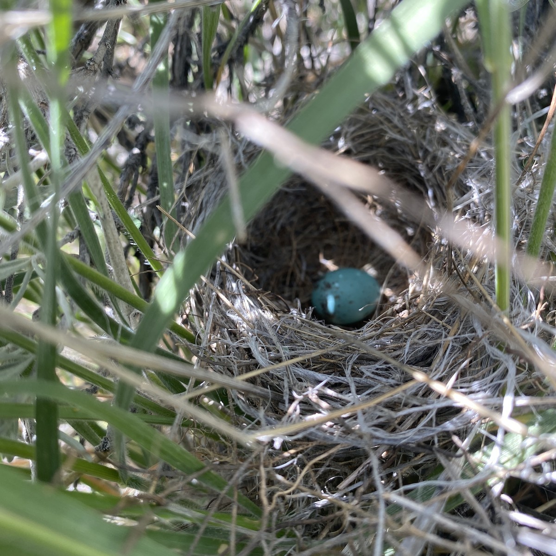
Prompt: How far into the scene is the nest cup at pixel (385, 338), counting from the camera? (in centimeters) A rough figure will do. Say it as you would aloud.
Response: nineteen centimetres

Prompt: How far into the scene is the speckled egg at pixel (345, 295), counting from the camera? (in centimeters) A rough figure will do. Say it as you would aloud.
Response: twenty-four centimetres

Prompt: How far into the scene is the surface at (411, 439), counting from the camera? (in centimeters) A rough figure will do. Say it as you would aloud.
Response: sixteen centimetres

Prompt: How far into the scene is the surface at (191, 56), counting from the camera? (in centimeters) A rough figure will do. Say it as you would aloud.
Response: twenty-three centimetres

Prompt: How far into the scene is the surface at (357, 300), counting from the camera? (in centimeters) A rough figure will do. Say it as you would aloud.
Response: twenty-four centimetres

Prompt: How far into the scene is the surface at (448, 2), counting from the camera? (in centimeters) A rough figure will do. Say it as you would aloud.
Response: thirteen centimetres

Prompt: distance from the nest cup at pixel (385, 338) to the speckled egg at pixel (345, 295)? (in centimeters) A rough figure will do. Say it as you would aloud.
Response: five centimetres

